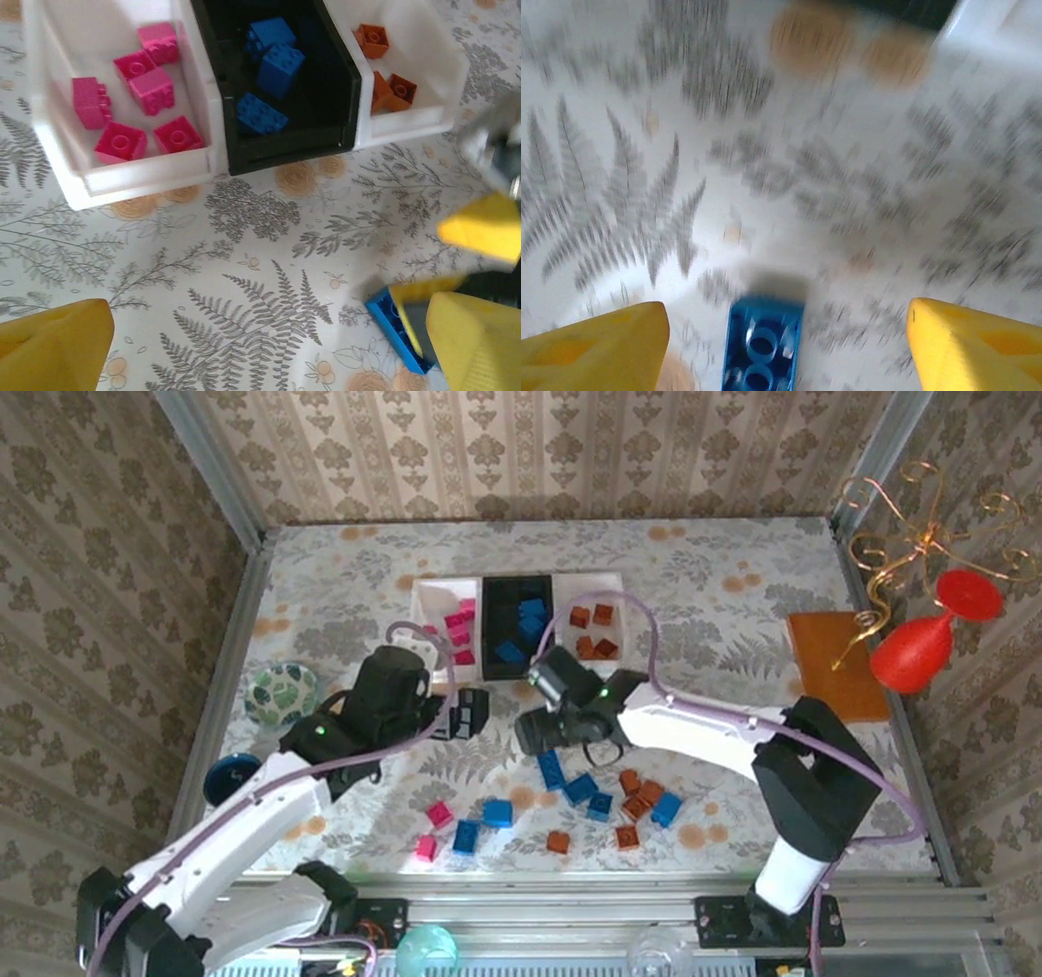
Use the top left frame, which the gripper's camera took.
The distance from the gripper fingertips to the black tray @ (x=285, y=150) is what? 194 millimeters
